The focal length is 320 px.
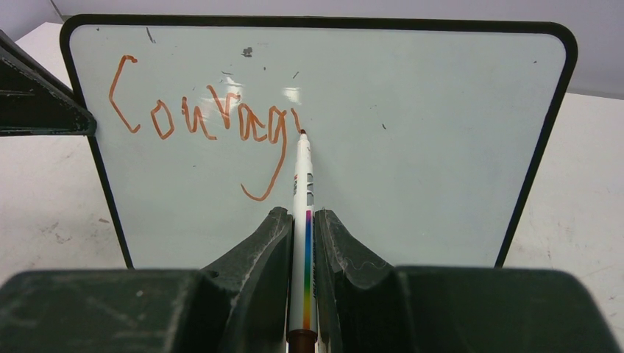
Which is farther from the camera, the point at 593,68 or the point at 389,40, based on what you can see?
the point at 593,68

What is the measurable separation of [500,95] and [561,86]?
32mm

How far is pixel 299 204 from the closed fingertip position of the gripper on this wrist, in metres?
0.006

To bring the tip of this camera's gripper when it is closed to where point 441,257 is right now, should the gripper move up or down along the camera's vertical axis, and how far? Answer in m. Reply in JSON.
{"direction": "down", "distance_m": 0.042}

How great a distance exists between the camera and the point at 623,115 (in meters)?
0.431

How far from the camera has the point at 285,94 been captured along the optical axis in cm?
20.2

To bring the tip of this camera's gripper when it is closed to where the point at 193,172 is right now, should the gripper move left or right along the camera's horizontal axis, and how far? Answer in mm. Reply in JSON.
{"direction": "left", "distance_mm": 81}

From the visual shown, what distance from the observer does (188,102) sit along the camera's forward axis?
8.21 inches

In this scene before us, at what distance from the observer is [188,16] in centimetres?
18.6

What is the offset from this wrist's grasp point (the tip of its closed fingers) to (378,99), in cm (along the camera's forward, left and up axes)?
(4.8, -4.6, 6.5)

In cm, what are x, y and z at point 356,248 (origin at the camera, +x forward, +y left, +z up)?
(9.2, -1.4, -2.1)

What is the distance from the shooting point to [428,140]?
0.203 metres

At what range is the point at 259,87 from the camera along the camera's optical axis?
0.202 metres

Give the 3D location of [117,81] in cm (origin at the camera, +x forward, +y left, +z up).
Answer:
(20.2, 12.3, 6.0)

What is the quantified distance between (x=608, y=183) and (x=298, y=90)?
15.20 inches

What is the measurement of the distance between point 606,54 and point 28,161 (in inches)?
31.11

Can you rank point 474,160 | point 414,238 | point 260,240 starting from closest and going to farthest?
1. point 260,240
2. point 474,160
3. point 414,238

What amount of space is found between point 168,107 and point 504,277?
21.8 cm

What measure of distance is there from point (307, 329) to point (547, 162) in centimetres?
40.9

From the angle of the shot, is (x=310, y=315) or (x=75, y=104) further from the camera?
(x=75, y=104)

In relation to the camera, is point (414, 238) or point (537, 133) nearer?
point (537, 133)

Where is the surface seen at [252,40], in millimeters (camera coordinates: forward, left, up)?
(191, 35, 81)

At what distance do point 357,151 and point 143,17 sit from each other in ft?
0.505

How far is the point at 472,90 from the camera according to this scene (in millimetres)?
187

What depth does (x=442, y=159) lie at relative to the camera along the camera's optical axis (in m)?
0.207

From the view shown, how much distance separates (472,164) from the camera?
205 millimetres

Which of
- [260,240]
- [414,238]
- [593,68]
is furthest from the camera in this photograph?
[593,68]
